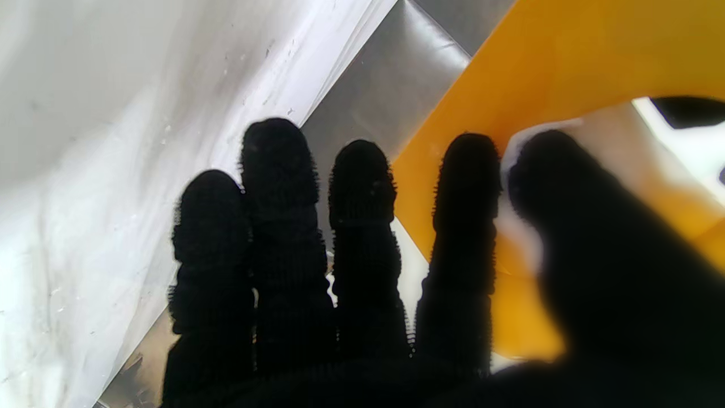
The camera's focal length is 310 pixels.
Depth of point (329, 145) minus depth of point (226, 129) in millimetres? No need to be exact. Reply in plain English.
About 247 mm further away.
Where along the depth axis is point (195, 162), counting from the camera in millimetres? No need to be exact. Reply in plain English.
Around 241 mm.
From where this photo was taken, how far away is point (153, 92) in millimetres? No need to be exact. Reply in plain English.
Looks like 147 mm.
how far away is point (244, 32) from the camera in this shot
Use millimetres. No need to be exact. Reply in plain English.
Around 178 mm.
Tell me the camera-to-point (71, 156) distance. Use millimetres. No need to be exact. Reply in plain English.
Close to 128 mm.
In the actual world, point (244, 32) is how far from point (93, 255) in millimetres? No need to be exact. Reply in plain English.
171 mm or so.
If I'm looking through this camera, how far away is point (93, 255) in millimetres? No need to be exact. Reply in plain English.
198 mm from the camera.
